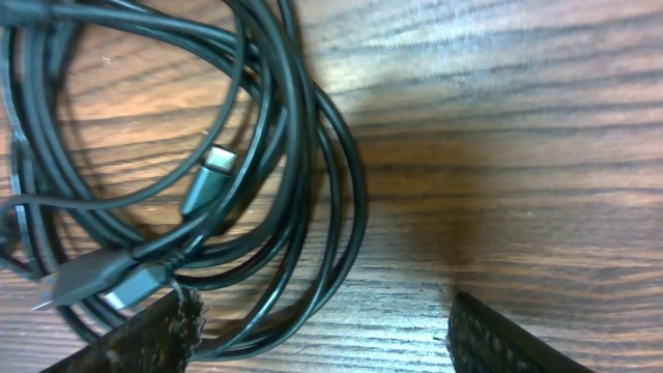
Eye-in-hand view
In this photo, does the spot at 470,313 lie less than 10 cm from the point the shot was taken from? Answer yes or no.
yes

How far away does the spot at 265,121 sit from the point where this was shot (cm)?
10.6

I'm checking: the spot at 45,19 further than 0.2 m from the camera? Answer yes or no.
no

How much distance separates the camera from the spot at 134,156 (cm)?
12.7

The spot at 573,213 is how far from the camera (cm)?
9.5

